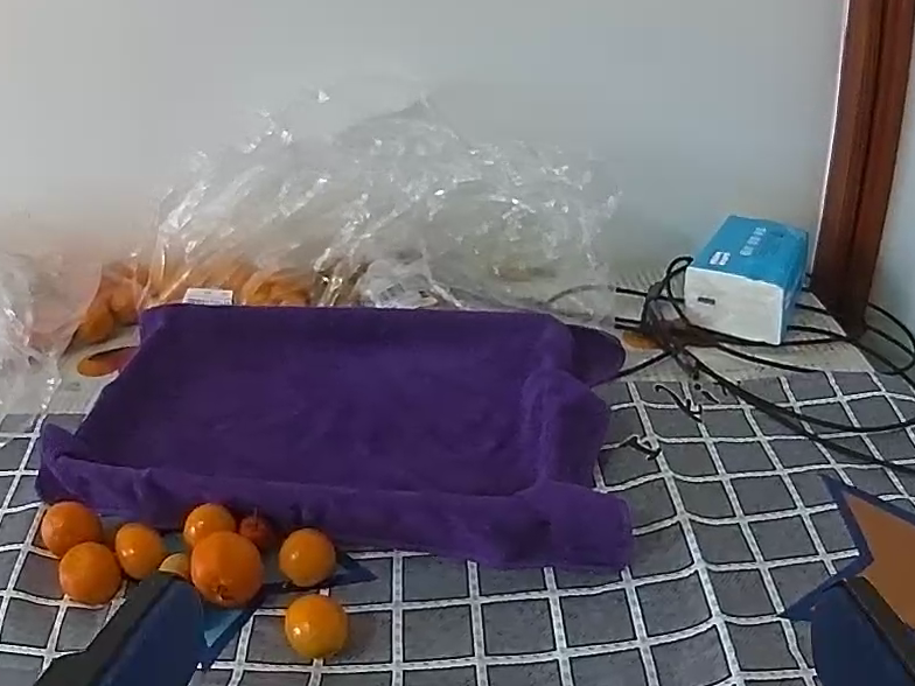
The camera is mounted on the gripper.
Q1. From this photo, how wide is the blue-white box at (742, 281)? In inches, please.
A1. 3.7 inches

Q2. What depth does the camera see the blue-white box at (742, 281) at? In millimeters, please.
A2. 573 millimeters

